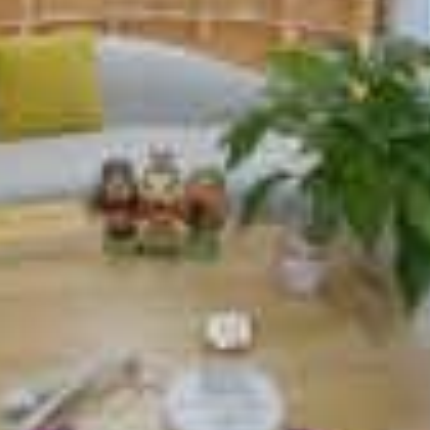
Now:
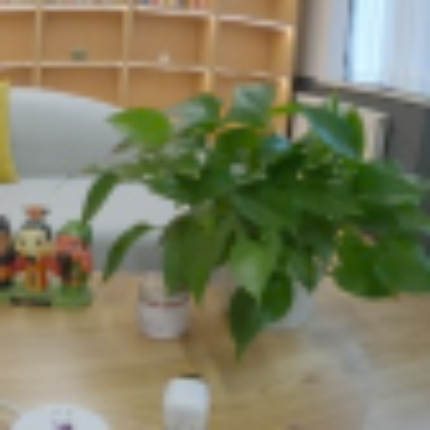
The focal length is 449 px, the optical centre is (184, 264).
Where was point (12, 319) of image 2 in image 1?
[137, 270]
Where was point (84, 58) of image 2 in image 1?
[163, 10]
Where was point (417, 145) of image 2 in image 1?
out of view
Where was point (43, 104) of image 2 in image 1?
[132, 53]
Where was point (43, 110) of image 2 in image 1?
[132, 58]
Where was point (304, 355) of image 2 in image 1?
out of view
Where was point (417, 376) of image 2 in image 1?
out of view
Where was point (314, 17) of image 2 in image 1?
out of view
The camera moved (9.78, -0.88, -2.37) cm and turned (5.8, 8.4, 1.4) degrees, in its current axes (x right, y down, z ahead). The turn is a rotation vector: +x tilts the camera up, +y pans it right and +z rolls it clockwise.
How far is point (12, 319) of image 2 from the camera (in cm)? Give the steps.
In image 1: (137, 270)
Lens distortion: too large to triangulate
Depth by eye ≈ 61.0 cm
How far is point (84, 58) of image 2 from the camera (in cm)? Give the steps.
In image 1: (163, 10)
Lens distortion: too large to triangulate
Depth by eye ≈ 261.7 cm
